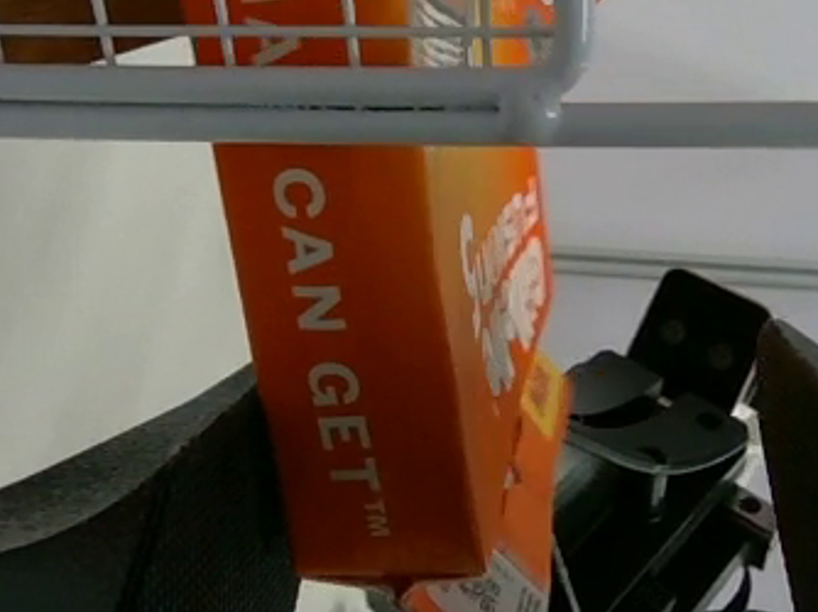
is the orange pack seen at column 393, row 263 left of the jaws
yes
